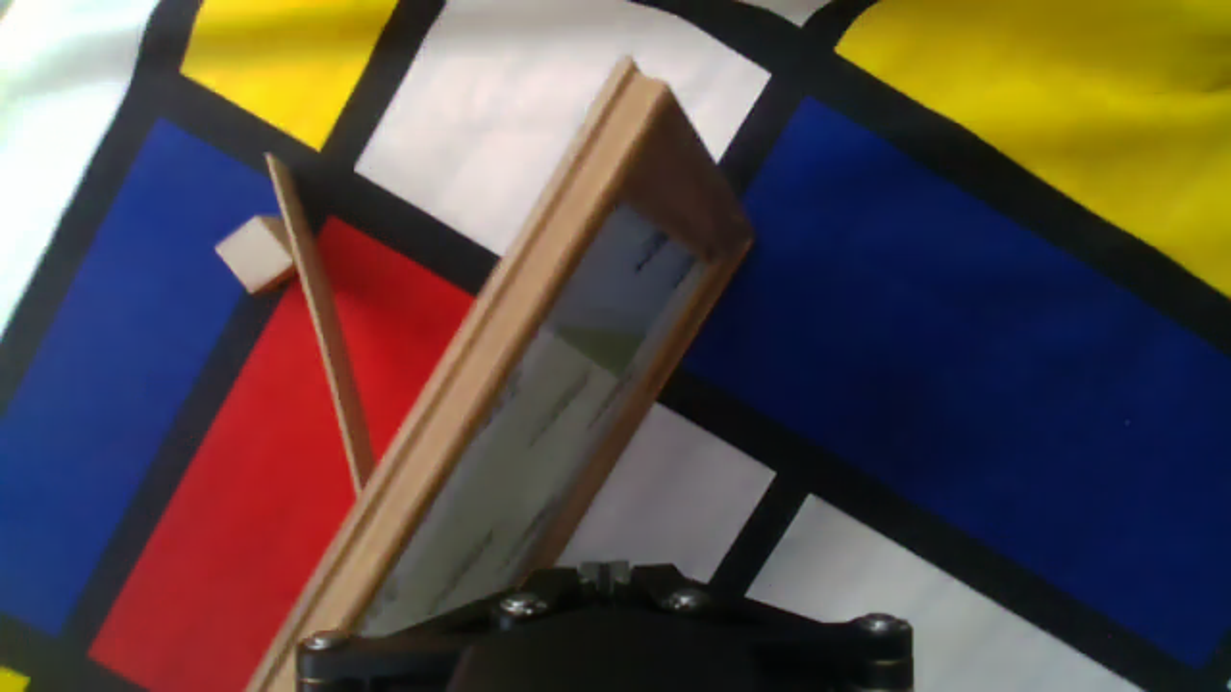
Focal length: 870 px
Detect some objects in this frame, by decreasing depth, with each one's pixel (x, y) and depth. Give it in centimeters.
1. small wooden block: [258, 252], 44.5 cm
2. thin wooden stick: [347, 402], 39.6 cm
3. wooden picture frame: [635, 154], 22.5 cm

